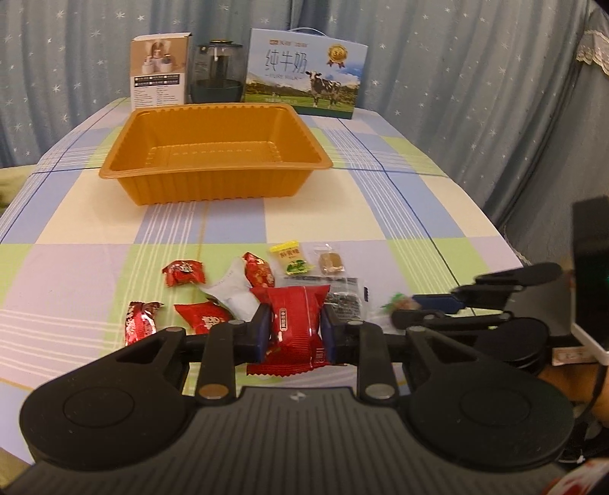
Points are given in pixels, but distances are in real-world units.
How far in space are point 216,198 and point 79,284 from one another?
0.196 m

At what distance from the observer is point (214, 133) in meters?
0.445

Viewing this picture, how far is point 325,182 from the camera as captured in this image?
42.3 cm

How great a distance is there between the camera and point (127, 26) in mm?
537

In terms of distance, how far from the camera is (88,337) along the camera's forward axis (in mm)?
186

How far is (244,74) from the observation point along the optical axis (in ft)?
1.886

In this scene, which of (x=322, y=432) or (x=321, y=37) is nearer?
(x=322, y=432)

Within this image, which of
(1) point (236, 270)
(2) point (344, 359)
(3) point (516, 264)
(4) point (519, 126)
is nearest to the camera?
(2) point (344, 359)

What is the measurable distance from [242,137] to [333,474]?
492 millimetres

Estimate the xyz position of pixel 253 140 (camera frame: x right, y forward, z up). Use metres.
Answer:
(-0.077, 0.473, 0.176)

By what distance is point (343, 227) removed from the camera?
35.0cm

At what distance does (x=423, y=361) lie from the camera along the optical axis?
0.072 metres

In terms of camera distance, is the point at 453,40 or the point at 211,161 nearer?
the point at 211,161

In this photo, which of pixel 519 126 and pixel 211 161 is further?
pixel 519 126

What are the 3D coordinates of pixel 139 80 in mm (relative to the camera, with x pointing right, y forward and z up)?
(-360, 500, 366)

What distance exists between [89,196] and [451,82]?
3.840 feet

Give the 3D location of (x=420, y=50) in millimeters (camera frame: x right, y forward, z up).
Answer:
(409, 720, 634)

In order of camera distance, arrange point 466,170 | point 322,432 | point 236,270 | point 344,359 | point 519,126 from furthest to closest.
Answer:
point 466,170, point 519,126, point 236,270, point 344,359, point 322,432

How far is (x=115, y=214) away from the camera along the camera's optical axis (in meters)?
0.302

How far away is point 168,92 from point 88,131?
0.206 metres

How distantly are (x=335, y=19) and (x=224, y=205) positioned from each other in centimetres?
67.6

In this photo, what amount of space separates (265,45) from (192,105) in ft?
0.842

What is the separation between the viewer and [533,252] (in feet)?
3.262
